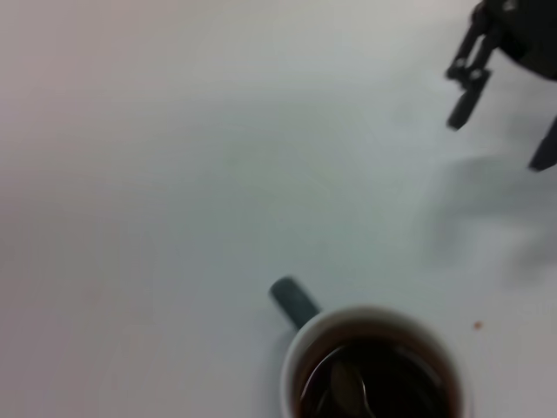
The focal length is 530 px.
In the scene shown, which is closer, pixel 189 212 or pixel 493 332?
pixel 493 332

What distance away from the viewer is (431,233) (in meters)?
0.34

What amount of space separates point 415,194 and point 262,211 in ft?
0.34

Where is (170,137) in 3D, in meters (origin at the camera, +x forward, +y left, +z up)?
(0.412, 0.080, 0.058)

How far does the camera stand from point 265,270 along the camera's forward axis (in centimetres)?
35.0

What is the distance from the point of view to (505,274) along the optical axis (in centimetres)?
32.1

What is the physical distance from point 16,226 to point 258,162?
0.19 m

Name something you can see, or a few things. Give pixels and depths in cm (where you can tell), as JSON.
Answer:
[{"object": "spoon bowl", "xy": [349, 388]}, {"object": "cup", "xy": [293, 374], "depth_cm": 24.6}]

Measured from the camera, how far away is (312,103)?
0.40 metres

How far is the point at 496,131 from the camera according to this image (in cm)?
36.4

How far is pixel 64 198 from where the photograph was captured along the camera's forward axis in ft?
1.33

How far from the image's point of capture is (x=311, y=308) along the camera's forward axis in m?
0.33

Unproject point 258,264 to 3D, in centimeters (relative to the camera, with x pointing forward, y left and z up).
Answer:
(35.3, 0.9, -3.5)

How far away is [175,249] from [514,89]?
26.3cm

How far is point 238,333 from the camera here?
0.34 metres

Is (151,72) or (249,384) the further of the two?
(151,72)

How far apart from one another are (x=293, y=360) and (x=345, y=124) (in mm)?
203

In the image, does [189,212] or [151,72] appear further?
[151,72]
